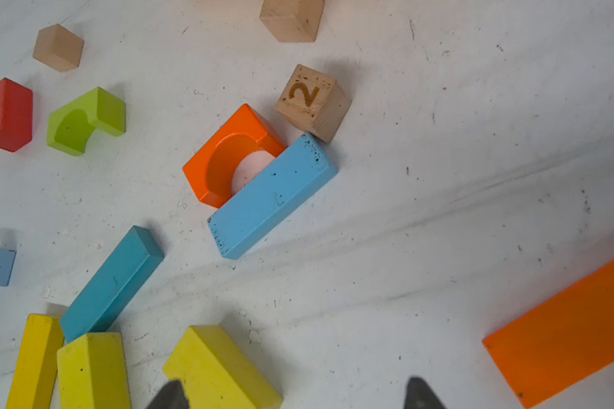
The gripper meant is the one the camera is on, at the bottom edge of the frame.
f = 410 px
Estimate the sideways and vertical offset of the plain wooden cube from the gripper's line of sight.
I'd say 0.002 m to the left and 0.054 m up.
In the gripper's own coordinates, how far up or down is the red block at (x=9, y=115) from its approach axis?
The gripper's vertical error to the red block at (x=9, y=115), expressed in its own frame, is 0.051 m down.
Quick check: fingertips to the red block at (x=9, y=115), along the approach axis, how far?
0.316 m from the fingertips.
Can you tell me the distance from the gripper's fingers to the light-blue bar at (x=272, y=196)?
Distance is 0.161 m.
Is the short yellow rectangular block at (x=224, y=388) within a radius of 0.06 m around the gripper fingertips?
No.
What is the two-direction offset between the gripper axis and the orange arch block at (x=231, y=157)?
The alignment correction needed for the orange arch block at (x=231, y=157) in the gripper's own frame is 0.043 m to the left and 0.032 m down.
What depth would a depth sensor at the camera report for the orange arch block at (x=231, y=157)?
Maybe 0.278 m.
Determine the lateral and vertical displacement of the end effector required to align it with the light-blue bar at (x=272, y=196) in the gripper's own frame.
To center the light-blue bar at (x=272, y=196) on the tool axis, the gripper moves 0.014 m to the left and 0.040 m down.
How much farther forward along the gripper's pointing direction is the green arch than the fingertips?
The green arch is 0.251 m ahead.
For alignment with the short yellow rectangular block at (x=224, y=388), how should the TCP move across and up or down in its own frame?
Aligning the claw with the short yellow rectangular block at (x=224, y=388) in the gripper's own frame takes 0.037 m to the left and 0.107 m down.
